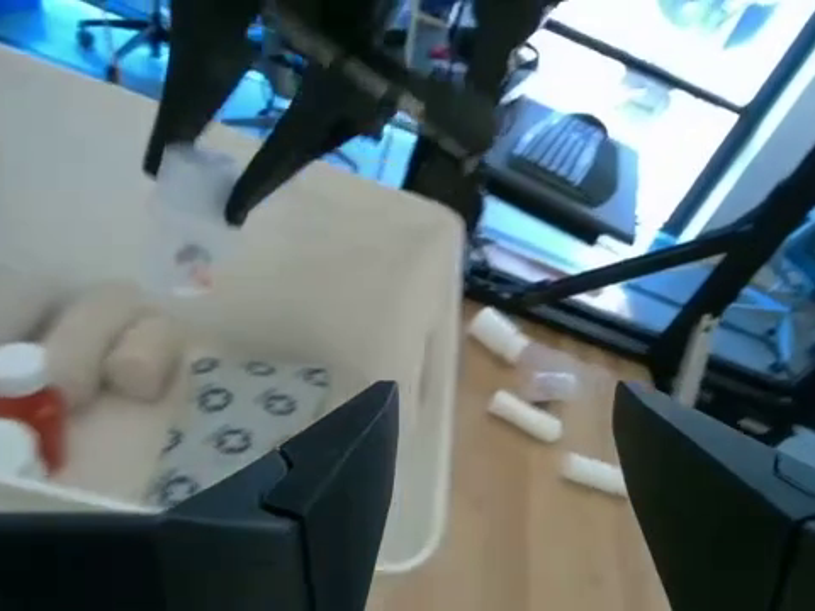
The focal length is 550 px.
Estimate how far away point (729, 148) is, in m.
3.41
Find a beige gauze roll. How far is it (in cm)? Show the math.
Pixel: (141, 358)
Opposite edges: (124, 396), (165, 315)
Size in pixels = sqrt((165 - 124)**2 + (396 - 315)**2) = 91 px
Real size ~ 7.4 cm
Depth = focal length * real size / size in pixels = 550 * 7.4 / 91 = 44.7 cm
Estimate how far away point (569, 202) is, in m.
0.97
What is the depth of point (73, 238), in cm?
44.8
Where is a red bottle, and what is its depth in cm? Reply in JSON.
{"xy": [24, 399], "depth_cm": 33.3}
